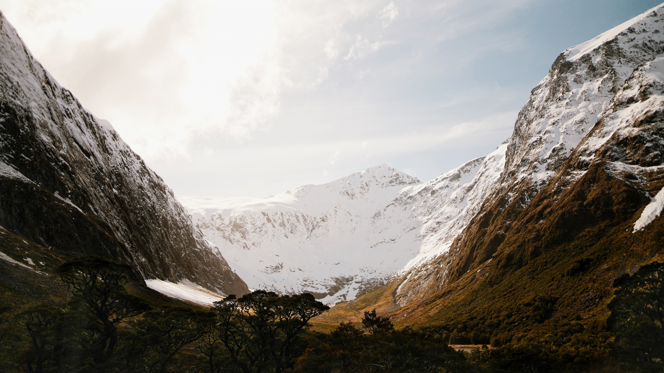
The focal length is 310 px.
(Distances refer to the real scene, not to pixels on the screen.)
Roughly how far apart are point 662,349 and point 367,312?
129ft

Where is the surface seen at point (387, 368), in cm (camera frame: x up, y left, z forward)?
(-2329, -710, 3981)

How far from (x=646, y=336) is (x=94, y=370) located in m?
66.7

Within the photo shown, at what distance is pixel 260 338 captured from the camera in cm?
4800

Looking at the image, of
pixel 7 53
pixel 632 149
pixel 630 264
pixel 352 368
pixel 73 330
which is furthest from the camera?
pixel 632 149

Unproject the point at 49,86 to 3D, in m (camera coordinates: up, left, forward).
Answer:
(24.85, 70.25, 77.44)

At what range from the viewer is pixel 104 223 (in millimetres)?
71625

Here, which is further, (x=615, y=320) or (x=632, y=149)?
(x=632, y=149)

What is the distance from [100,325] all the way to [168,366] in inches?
396

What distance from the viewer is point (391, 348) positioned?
4184cm

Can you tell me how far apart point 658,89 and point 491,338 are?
76.4 meters

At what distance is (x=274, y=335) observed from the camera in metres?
49.0

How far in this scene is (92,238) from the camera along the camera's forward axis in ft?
206

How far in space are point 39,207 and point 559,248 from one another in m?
111

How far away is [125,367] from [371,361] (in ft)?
99.5

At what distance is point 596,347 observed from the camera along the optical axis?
44.0m

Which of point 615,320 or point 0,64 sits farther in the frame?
point 0,64

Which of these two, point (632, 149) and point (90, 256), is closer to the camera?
point (90, 256)

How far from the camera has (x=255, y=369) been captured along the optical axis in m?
45.3

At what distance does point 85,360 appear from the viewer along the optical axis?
114 ft

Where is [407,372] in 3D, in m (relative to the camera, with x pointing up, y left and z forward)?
(-24.43, -9.94, 40.88)

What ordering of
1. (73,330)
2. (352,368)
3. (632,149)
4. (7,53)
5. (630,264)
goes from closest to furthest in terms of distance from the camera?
(73,330) < (352,368) < (630,264) < (7,53) < (632,149)

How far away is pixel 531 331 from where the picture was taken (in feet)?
198
